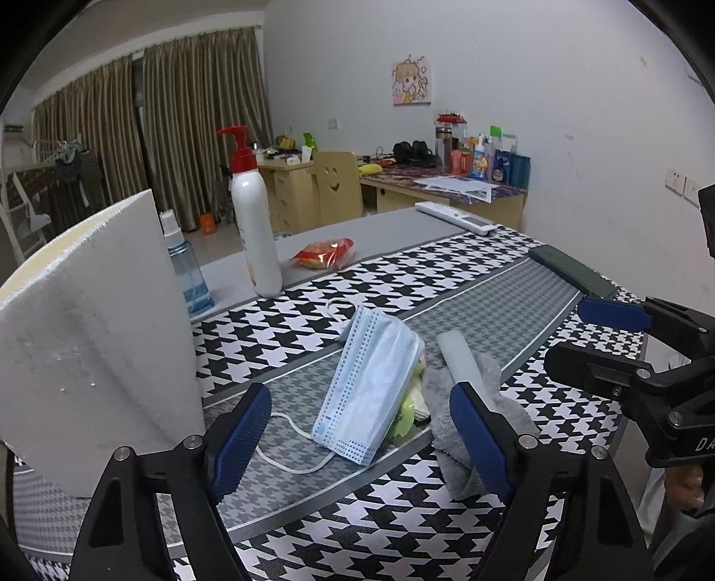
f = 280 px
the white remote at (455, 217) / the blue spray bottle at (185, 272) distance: 462 millimeters
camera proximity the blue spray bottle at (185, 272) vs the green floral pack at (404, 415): The green floral pack
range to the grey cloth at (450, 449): 141 millimeters
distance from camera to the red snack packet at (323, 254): 354 millimeters
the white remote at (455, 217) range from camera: 486 millimeters
